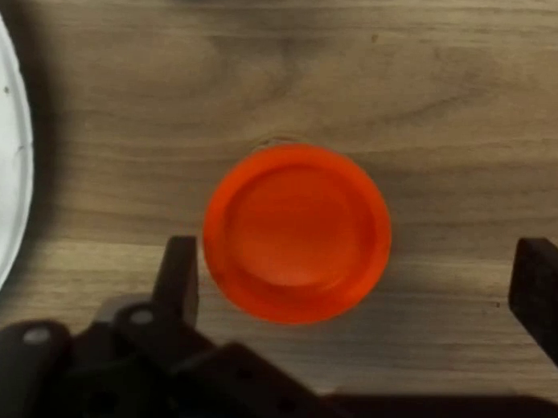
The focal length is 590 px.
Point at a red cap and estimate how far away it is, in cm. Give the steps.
Pixel: (297, 234)
Edges: (203, 233), (391, 233)
Apparent size = 391 − 203 = 188 px
Real size ≈ 5.1 cm
Depth = focal length × real size ÷ apparent size = 590 × 5.1 ÷ 188 = 16.0 cm
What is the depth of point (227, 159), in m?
0.210
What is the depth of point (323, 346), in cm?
23.0
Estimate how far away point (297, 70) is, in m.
0.201
